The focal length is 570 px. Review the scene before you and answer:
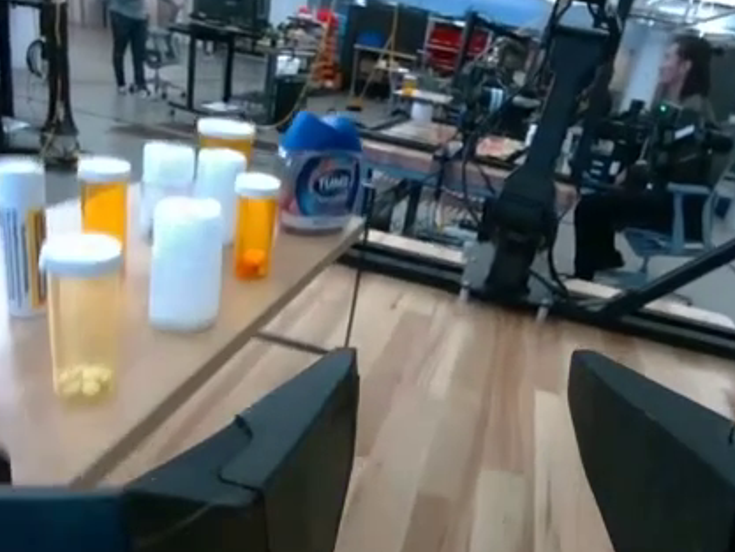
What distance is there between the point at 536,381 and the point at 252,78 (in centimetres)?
507.8

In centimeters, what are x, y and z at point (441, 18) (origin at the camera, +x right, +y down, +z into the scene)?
(54.2, -186.7, 410.2)

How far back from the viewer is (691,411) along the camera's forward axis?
7.5cm

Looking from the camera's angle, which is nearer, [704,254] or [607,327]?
[704,254]

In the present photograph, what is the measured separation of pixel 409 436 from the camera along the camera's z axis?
1.575ft

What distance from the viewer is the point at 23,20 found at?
13.638 feet

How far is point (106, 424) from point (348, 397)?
6.62 inches

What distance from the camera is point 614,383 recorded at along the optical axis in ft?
0.28

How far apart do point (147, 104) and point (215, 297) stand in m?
5.50

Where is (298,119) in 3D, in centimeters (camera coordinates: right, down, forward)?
(-5.0, -11.7, 43.2)

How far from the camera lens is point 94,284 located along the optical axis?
0.22m

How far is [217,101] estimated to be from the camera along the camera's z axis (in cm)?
529.2

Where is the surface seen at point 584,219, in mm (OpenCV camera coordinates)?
(290, -76, 739)

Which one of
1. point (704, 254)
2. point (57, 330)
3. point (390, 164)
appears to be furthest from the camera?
point (390, 164)

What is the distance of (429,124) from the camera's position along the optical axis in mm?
2366

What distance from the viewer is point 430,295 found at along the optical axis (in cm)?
76.9

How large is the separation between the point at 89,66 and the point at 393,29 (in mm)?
2742

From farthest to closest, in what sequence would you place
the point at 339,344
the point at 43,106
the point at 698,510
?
the point at 43,106
the point at 339,344
the point at 698,510

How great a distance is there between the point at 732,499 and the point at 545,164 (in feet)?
2.31

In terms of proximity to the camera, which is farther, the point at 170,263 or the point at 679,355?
the point at 679,355

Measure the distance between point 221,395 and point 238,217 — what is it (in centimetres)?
20.5

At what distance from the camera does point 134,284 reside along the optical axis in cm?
33.4
